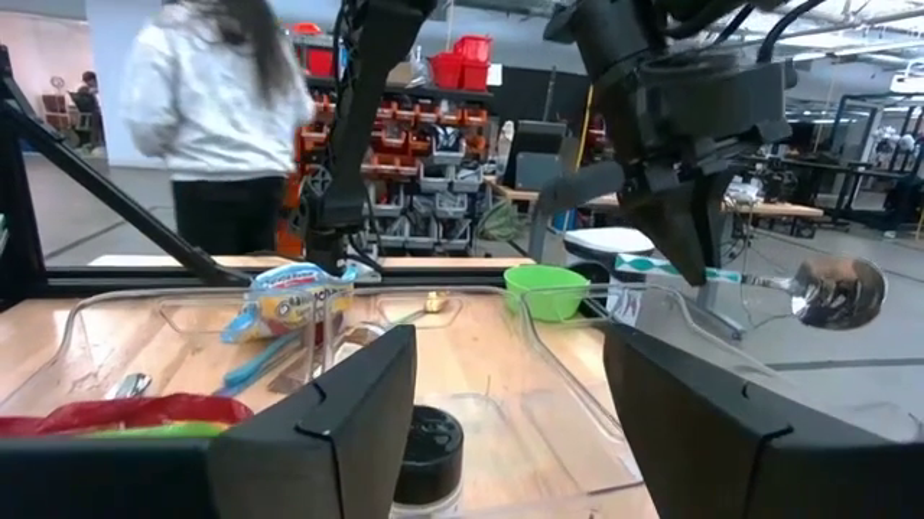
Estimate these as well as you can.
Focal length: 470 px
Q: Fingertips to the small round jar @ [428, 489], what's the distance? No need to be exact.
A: 123 mm
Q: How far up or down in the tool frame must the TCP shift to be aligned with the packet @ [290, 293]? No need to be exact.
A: 149 mm down
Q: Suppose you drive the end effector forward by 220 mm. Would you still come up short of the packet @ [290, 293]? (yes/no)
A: yes
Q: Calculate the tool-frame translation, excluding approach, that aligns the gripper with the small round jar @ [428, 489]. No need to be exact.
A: 26 mm to the left / 105 mm down
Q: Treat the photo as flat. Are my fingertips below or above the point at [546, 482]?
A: above
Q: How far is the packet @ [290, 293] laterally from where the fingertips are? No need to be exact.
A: 196 mm to the left
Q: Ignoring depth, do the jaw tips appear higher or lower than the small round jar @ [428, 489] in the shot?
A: higher
